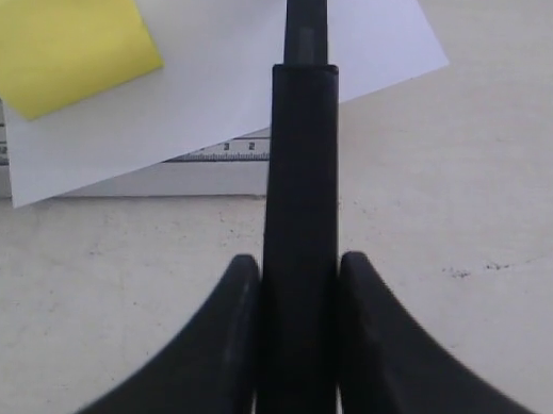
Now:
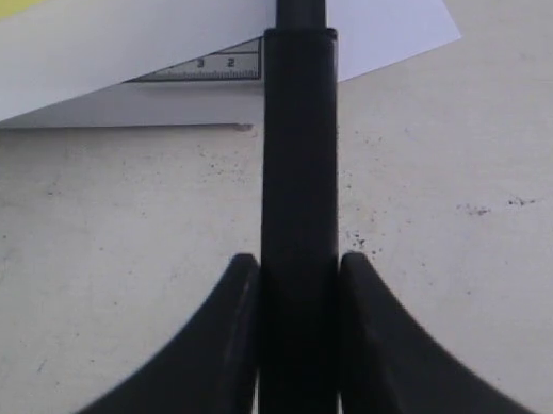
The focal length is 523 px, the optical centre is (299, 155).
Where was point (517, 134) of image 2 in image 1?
[493, 207]
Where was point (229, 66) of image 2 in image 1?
[250, 149]
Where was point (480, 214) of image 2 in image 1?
[462, 277]
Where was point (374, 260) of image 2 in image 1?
hidden
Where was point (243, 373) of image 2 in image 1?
on the gripper
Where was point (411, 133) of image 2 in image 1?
[403, 204]
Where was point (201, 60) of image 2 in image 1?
[227, 143]
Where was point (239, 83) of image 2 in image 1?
[257, 164]
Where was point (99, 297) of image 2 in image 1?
[131, 346]
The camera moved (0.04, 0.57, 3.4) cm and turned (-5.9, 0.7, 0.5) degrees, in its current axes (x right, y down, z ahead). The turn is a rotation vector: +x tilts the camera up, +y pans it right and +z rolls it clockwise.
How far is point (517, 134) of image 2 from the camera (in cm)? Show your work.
Match in image 1: (493, 207)
Lens distortion: small
With the camera's turn undone = (493, 207) rotated by (5.9, -0.7, -0.5) degrees = (485, 151)
Parallax in x = 485 - 517 = -32 px
Pixels from centre = 485 - 299 = 186 px
Depth = (focal length * move right - pixels from centre * move ahead) / parallax = (523 * 0.04 - 186 * 3.4) / (-32) = (20.92 - 632.4) / (-32) = -611.48 / (-32) = 19.1 cm
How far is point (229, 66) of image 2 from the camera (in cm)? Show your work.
Match in image 1: (250, 149)
Lens distortion: small
With the camera's turn undone = (250, 149) rotated by (5.9, -0.7, -0.5) degrees = (243, 95)
Parallax in y = 95 - 66 = 29 px
Pixels from centre = 95 - 155 = -60 px
Depth = (focal length * move down - pixels from centre * move ahead) / parallax = (523 * 0.57 - (-60) * 3.4) / 29 = (298.11 - (-204)) / 29 = 502.11 / 29 = 17.3 cm
